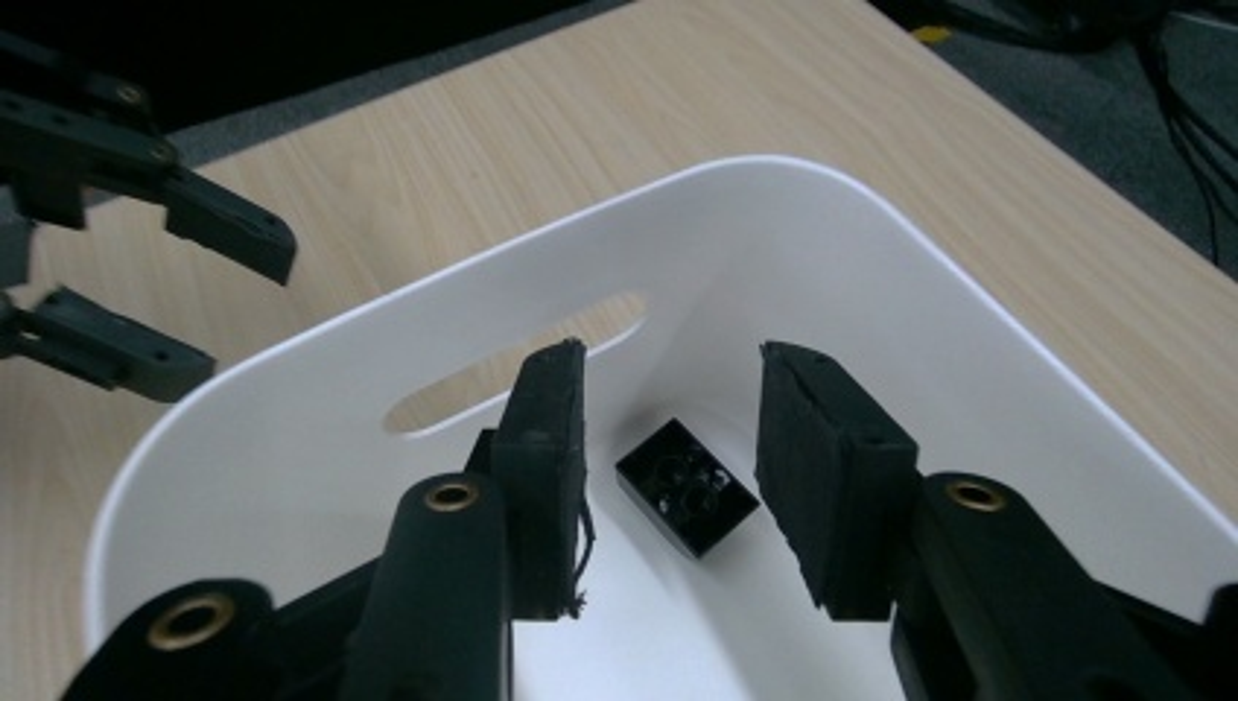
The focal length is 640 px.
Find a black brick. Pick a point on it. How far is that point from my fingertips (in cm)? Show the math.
Where the fingertips would meet: pixel (667, 398), depth ~ 11.2 cm
Black brick: pixel (687, 486), depth ~ 23.5 cm
Ahead = object depth - fingertip depth = 23.5 - 11.2 = 12.3 cm
Right of the fingertips ~ 1.7 cm
Down from the fingertips ~ 4.1 cm
Straight-line distance = sqrt(ahead**2 + right**2 + down**2) = sqrt(12.3**2 + 1.7**2 + 4.1**2) = 13.1 cm
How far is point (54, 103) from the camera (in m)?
0.180
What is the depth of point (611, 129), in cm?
37.1
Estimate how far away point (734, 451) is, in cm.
25.4
